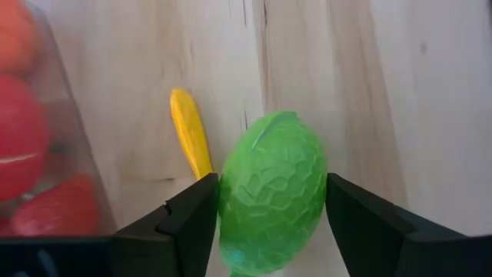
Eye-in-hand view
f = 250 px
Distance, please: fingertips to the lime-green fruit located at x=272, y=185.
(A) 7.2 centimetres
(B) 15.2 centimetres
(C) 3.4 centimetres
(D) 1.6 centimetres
(D)
